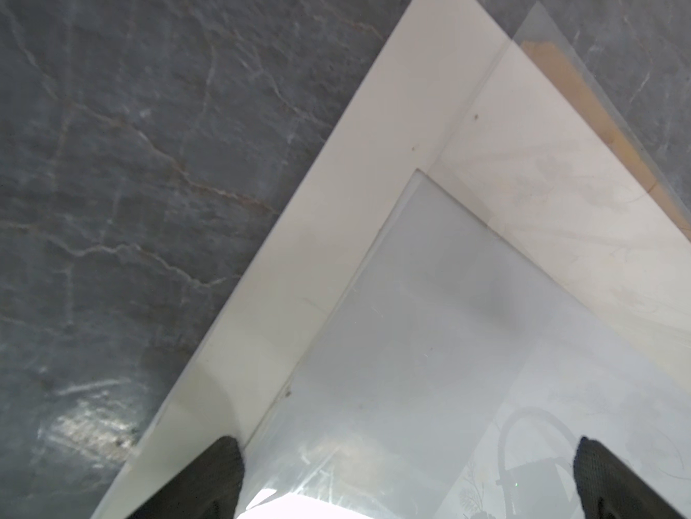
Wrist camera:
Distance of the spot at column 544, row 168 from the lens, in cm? I'd say 11.4 cm.
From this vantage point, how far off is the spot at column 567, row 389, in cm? Depth: 12.7 cm.
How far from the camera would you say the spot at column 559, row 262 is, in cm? 12.0 cm, roughly.
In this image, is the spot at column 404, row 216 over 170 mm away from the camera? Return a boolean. False
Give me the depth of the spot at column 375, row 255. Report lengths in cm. Looks like 10.6 cm.
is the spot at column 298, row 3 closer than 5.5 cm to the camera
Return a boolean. False
